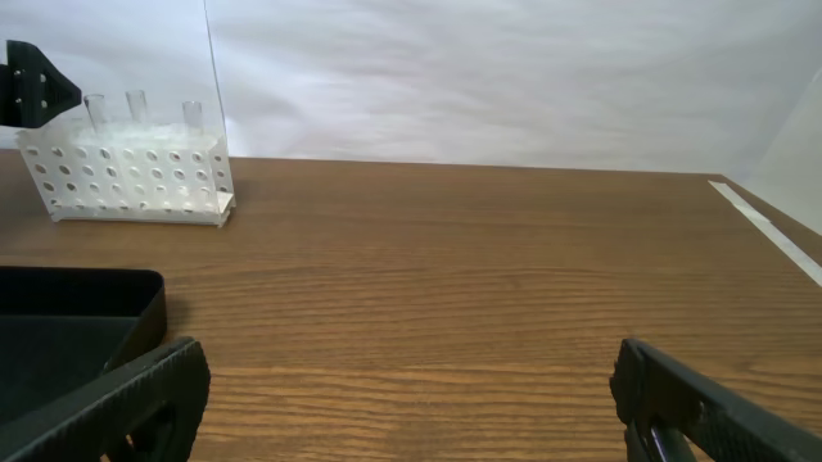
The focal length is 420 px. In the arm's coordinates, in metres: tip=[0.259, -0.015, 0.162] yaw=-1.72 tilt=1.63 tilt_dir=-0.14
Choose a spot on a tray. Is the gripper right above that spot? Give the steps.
Tray: at (81, 315)
Where the gripper would land: below the picture
Gap right in the picture ≈ -0.260 m
Gap up in the picture ≈ 0.161 m
Picture right, in the arm's axes = (cos(yaw), sin(yaw)) = (cos(-1.72), sin(-1.72)) = (-0.149, -0.989)
Picture up, in the arm's axes = (-sin(yaw), cos(yaw)) = (0.989, -0.149)
Move = gap right × picture right + gap up × picture up = -0.260 × (-0.149, -0.989) + 0.161 × (0.989, -0.149) = (0.198, 0.233) m
Target = tip + move = (0.259, -0.015) + (0.198, 0.233) = (0.457, 0.218) m
Length of the move = √(0.198² + 0.233²) = 0.306 m
Lined up (within 0.02 m)? 0.306 ≥ 0.02, so no
